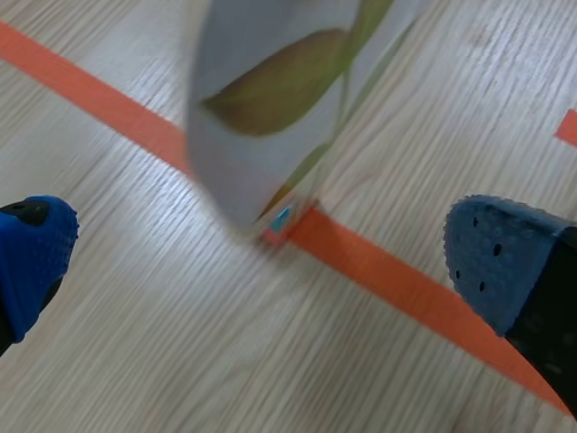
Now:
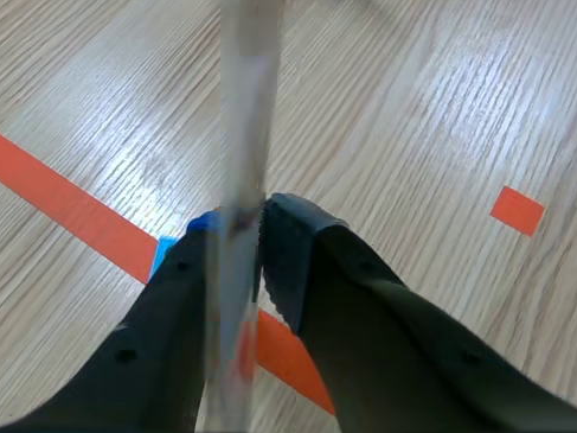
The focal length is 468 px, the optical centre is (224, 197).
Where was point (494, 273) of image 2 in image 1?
[558, 189]
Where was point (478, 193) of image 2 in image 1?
[542, 117]
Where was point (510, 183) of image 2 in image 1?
[575, 106]
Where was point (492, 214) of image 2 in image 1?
[556, 135]
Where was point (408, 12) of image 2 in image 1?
out of view
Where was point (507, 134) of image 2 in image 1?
[573, 60]
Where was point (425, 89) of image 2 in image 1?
[489, 19]
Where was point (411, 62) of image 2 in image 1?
out of view
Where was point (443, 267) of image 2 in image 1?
[508, 184]
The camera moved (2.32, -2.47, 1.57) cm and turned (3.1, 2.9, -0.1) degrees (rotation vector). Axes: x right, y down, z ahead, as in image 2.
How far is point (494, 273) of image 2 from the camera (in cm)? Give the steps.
Same point in image 1: (558, 189)
Lens distortion: small
Corrected for the turn = (558, 189) rotated by (-3.1, -2.9, 0.1) degrees = (524, 215)
Shift in y = 215 - 273 = -58 px
Pixels from centre = 215 - 197 = 18 px
Depth = (focal length · move down - pixels from centre · move ahead) / shift = (468 · (-2.47) - 18 · 1.57) / (-58) = (-1155.96 - 28.26) / (-58) = -1184.22 / (-58) = 20.4 cm
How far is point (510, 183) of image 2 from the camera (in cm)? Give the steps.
Same point in image 1: (575, 106)
Lens distortion: small
Corrected for the turn = (575, 106) rotated by (-3.1, -2.9, 0.1) degrees = (537, 135)
Shift in y = 135 - 183 = -48 px
Pixels from centre = 135 - 197 = -62 px
Depth = (focal length · move down - pixels from centre · move ahead) / shift = (468 · (-2.47) - (-62) · 1.57) / (-48) = (-1155.96 - (-97.34)) / (-48) = -1058.62 / (-48) = 22.1 cm
